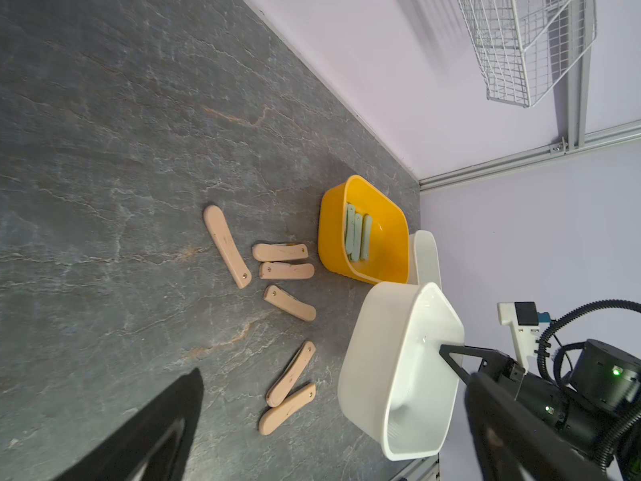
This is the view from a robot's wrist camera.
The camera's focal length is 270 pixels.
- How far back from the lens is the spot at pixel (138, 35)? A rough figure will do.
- 29 cm
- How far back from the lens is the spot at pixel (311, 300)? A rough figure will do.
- 44 cm
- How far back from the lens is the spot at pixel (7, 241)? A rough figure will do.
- 20 cm
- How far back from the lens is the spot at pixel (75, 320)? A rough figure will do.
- 23 cm
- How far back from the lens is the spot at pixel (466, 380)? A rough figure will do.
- 37 cm
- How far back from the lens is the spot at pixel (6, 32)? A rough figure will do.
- 21 cm
